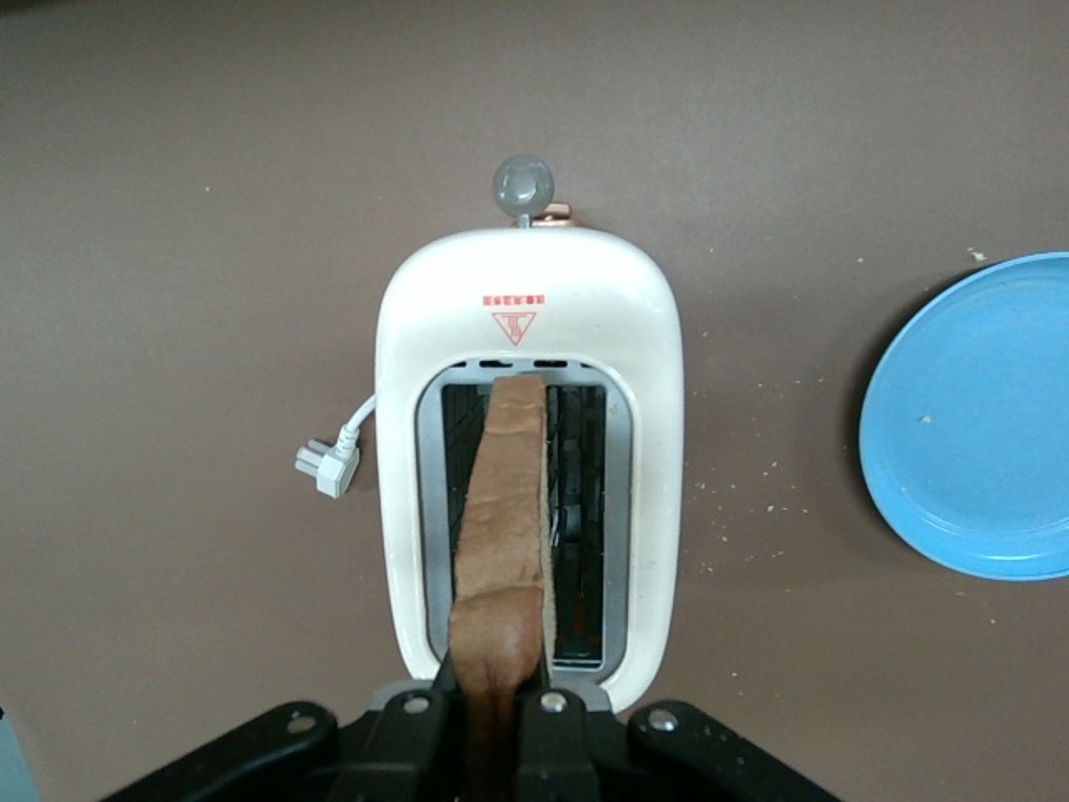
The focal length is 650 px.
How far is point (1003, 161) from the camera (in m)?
0.36
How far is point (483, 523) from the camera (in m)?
0.15
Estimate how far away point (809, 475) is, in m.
0.42
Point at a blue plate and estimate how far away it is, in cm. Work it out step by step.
Location: (966, 400)
Edge pixels: (964, 279), (964, 572)
Apparent span = 572 - 279 = 293 px
True span ≈ 18.0 cm
Depth = focal length × true span / apparent span = 650 × 18.0 / 293 = 39.9 cm
